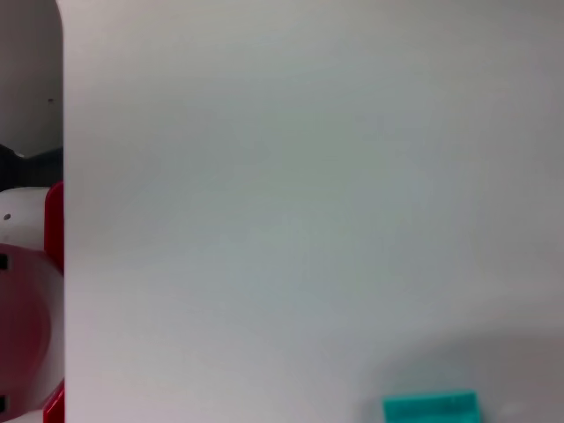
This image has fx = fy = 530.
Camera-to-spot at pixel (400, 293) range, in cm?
about 20.7 cm

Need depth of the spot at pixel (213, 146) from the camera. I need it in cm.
about 22.0 cm

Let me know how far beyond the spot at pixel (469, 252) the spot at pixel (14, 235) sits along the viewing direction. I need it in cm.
about 55.2 cm

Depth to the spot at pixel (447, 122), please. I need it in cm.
about 21.0 cm

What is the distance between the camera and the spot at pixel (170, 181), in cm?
about 22.1 cm

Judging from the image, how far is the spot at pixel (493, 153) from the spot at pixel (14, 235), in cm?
about 72.3 cm

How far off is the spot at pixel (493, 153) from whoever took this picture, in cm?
about 20.6 cm

